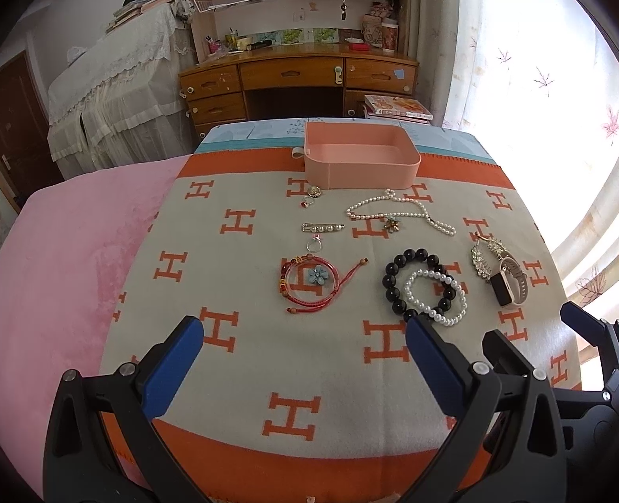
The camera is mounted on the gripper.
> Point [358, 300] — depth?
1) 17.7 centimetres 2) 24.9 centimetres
2)
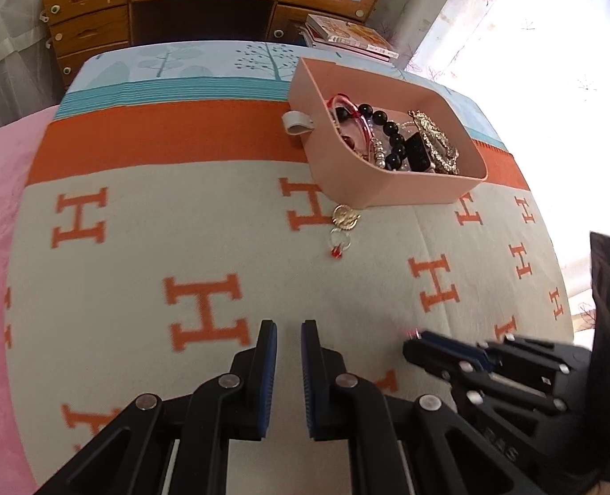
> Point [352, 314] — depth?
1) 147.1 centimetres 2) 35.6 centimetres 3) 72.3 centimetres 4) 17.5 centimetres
4)
